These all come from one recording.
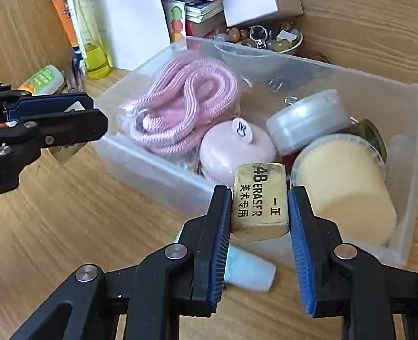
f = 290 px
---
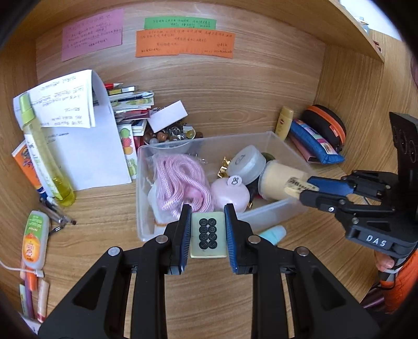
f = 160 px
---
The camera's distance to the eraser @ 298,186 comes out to 16 centimeters.
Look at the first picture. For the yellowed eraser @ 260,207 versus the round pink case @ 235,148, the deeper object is the round pink case.
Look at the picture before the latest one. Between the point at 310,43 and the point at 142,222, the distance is 30 centimeters.
